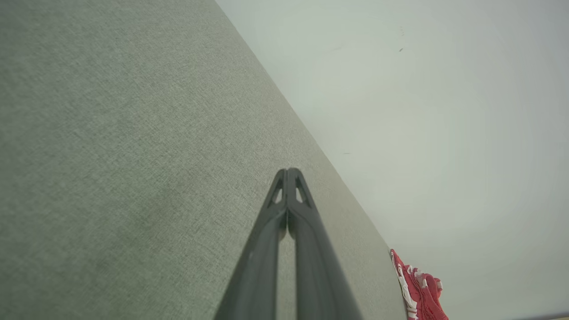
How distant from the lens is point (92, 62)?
154 mm

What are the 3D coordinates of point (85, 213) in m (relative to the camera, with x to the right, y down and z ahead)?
(-0.116, 0.025, 0.121)

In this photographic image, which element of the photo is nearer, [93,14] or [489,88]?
[93,14]

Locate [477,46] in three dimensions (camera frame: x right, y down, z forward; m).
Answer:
(0.459, -0.294, 0.485)

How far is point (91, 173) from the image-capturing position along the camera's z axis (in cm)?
13.0

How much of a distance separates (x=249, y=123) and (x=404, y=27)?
0.475m

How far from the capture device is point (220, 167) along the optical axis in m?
0.211

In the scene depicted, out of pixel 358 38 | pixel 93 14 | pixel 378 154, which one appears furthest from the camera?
pixel 378 154

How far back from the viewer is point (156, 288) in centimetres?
13.5

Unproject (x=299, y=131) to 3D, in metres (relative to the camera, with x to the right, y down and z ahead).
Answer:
(0.030, -0.076, 0.431)

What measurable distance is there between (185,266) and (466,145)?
0.778 metres

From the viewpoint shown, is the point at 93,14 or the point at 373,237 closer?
the point at 93,14

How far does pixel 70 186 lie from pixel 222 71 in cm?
23.0

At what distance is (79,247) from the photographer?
0.372 ft

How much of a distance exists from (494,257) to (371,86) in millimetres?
906

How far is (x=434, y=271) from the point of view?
3.042 feet

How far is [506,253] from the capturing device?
0.823 metres

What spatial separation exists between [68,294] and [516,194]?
103.7 cm

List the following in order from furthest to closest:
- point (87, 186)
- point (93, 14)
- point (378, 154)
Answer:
point (378, 154) → point (93, 14) → point (87, 186)

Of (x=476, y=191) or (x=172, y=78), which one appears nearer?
(x=172, y=78)

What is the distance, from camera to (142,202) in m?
0.147

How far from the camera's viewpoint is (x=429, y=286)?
21.15 inches
